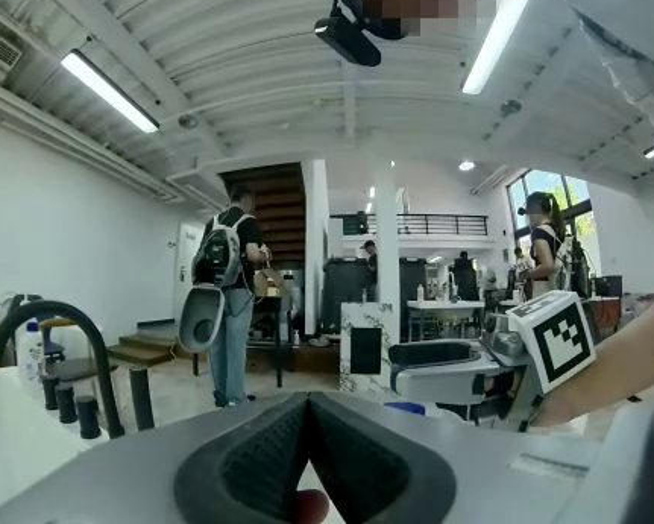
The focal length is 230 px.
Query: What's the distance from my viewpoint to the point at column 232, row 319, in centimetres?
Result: 145 cm.
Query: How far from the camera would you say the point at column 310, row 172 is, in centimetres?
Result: 301 cm.
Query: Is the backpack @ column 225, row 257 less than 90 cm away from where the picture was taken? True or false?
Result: False.
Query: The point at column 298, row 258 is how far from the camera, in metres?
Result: 4.42 m.
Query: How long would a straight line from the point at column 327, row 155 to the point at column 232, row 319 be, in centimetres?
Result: 227 cm.
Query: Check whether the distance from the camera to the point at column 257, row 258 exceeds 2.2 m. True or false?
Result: False.
